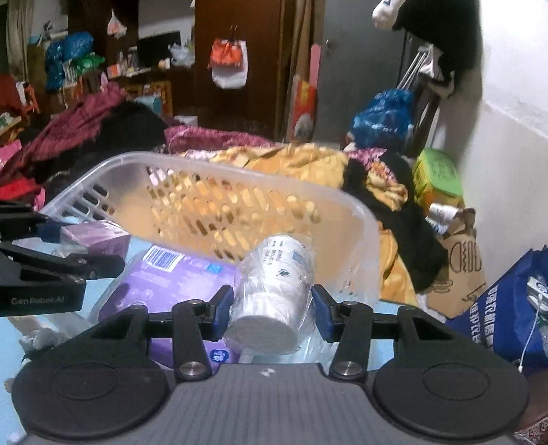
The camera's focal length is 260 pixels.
Estimate the camera's range to the spot at pixel (x=77, y=59). -> 1.825 m
Estimate the camera's range to the paper bag seen at (x=463, y=271). -> 0.700 m
Estimate the camera's range to the spot at pixel (x=428, y=133). -> 1.240 m
